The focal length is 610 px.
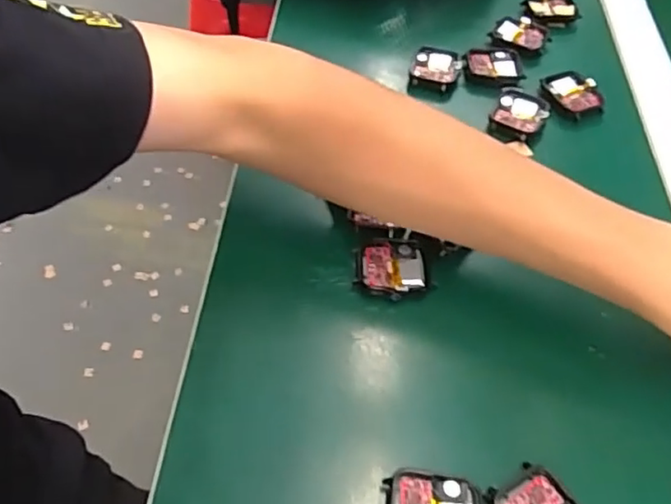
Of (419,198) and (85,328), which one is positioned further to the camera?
(85,328)

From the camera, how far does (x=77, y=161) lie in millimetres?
276

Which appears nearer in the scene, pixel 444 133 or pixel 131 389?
pixel 444 133

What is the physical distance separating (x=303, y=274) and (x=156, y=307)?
895 mm

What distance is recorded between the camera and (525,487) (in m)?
0.300

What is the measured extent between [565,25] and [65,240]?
3.548ft

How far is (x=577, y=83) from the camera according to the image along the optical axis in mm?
476

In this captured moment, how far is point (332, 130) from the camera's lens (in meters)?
0.308

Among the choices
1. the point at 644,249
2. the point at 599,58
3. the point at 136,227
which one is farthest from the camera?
the point at 136,227

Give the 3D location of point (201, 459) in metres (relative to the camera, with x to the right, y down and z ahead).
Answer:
(-0.067, 0.103, 0.312)

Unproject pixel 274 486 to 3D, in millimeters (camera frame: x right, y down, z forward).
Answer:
(-30, 113, 306)

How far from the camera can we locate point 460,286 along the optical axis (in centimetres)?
37.4

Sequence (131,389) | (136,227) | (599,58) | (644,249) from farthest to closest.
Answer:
(136,227)
(131,389)
(599,58)
(644,249)

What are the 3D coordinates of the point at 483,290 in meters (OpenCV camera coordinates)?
(0.089, 0.022, 0.372)

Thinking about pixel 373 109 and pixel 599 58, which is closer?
pixel 373 109

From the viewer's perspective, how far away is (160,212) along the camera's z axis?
133.4 centimetres

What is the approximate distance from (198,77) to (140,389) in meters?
0.913

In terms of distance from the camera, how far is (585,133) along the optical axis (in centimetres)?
45.6

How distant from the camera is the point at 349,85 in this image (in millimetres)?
315

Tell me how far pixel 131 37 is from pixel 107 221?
1110mm

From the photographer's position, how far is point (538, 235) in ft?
1.005

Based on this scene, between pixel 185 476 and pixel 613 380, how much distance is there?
23.2cm

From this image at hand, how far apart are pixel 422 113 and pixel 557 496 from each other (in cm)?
19.7
